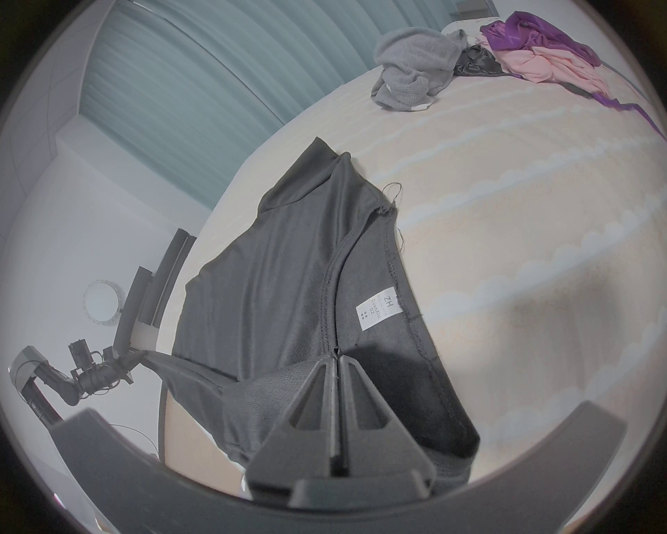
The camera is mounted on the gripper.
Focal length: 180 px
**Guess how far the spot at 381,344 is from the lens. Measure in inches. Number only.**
4.2

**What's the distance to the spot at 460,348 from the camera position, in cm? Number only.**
8.4

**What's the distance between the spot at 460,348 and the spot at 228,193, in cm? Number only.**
106.6

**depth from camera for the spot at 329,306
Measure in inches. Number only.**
5.6

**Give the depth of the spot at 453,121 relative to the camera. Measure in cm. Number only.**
15.7

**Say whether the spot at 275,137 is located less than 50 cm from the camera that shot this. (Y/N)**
N

